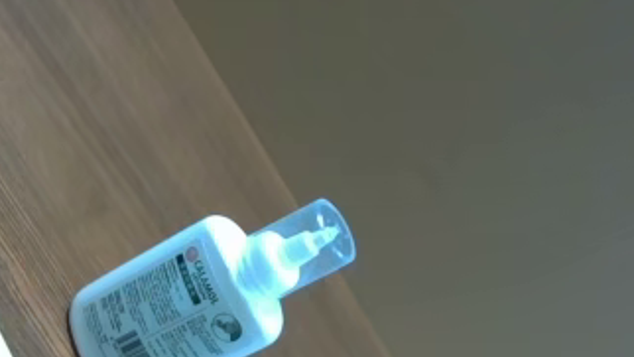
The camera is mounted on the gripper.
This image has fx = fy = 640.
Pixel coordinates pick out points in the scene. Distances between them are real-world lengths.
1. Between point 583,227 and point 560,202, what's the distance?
0.032 m
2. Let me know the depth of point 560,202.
0.591 m
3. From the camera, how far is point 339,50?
0.599 m
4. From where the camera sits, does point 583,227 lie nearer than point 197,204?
No
